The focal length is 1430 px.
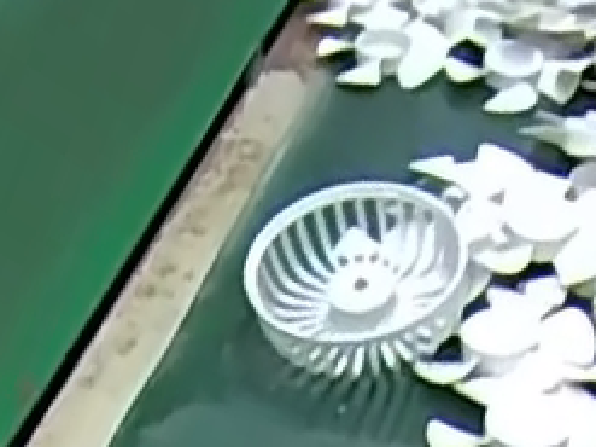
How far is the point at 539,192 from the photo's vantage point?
2.151 ft

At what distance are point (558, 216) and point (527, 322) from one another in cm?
6.5

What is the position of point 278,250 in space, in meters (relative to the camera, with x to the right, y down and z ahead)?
(-0.008, 0.011, 0.601)

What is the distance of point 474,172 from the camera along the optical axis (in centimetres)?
67.7

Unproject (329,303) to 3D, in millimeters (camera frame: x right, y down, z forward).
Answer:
(13, 33, 586)

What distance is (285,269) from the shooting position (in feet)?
1.964

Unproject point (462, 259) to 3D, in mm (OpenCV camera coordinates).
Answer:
(67, 15, 575)

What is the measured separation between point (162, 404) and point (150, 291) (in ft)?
0.295

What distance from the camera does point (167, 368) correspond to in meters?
0.570

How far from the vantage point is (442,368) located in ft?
1.851

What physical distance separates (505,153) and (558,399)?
17.9 cm

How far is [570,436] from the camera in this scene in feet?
1.718

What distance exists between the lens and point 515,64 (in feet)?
2.508

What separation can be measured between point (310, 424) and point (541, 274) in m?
0.130

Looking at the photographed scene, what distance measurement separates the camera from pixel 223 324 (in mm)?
589

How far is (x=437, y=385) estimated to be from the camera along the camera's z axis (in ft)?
1.836

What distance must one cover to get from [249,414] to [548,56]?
30.7 centimetres
